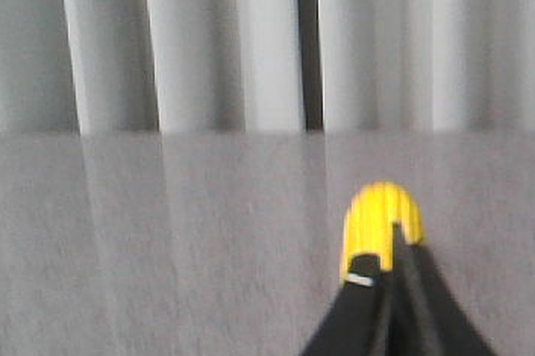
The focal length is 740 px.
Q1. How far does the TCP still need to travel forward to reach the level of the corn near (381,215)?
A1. 29 centimetres

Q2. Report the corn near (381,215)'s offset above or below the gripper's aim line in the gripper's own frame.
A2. 15 centimetres down

